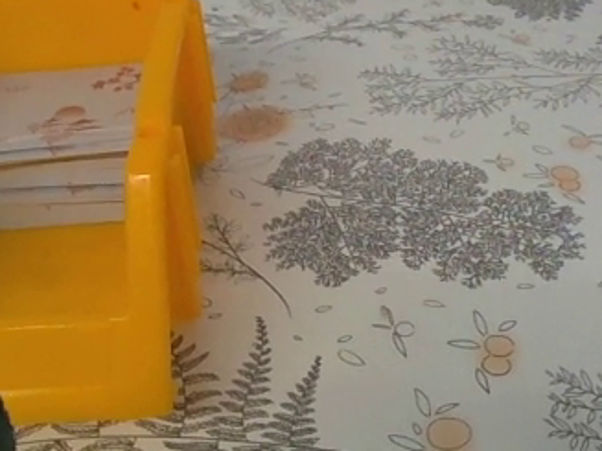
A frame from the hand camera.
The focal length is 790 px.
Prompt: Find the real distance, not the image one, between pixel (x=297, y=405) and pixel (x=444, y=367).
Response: 47 millimetres

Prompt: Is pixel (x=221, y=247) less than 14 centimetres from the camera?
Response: No

